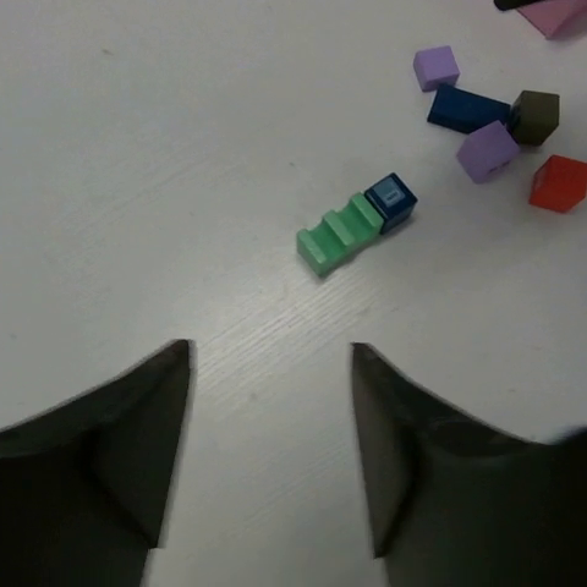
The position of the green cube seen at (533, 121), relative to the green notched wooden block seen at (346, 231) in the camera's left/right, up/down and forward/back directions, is 15 centimeters to the right, 9 centimeters up and 2 centimeters forward.
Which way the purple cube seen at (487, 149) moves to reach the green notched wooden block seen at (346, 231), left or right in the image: left.
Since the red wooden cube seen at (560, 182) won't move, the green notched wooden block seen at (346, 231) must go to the right in the image to meet it.
